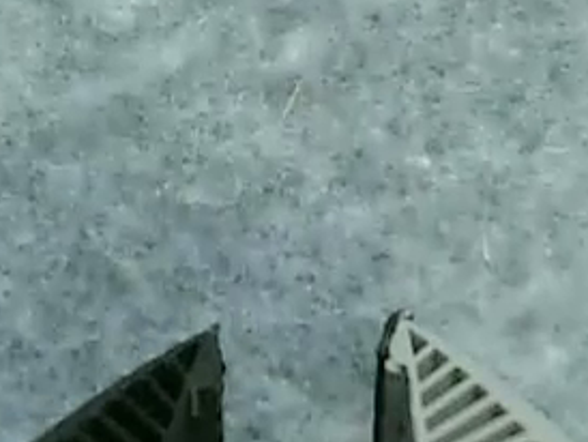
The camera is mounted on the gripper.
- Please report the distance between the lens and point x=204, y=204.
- About 5.2 inches.
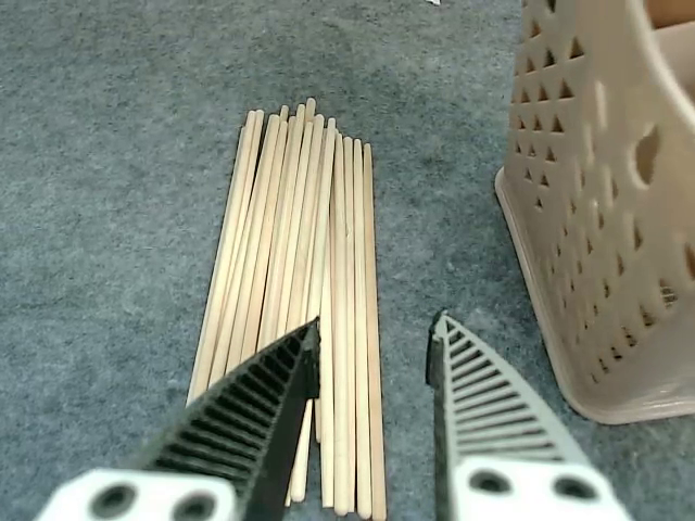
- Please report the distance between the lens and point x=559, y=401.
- About 8.4 inches.
